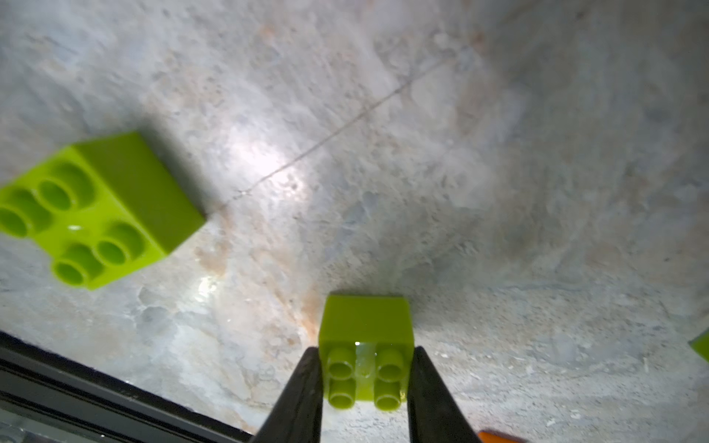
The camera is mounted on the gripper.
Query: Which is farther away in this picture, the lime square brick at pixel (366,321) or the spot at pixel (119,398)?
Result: The spot at pixel (119,398)
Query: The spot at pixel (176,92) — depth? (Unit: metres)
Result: 0.068 m
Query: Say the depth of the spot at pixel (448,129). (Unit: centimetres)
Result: 7.1 cm
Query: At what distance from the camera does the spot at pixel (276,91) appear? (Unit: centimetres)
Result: 6.7 cm
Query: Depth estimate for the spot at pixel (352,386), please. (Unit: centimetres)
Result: 8.7 cm
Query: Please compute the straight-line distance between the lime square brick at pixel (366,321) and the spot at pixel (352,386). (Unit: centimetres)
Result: 2.2 cm
